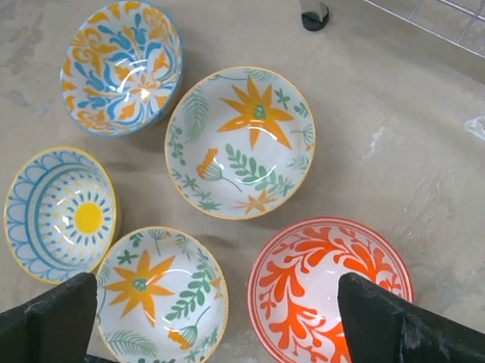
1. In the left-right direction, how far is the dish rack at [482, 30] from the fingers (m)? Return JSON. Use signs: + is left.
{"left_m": -0.207}
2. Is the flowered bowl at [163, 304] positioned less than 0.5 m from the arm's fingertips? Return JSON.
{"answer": true}
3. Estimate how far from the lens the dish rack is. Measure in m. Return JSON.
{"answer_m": 0.316}
